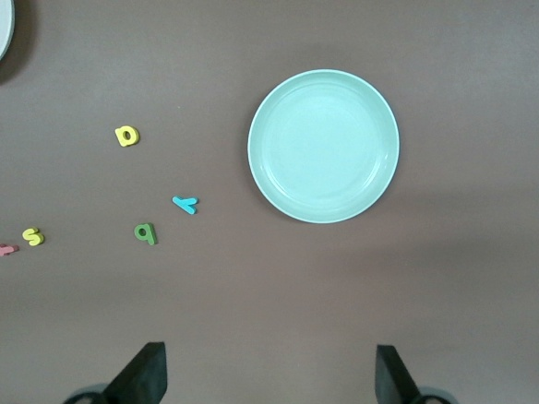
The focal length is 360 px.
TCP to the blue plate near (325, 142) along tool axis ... 33.8 cm
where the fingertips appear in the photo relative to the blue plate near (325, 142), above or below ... below
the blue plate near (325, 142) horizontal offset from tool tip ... right: 5.2 cm
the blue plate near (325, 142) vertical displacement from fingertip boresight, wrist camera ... up: 13.0 cm
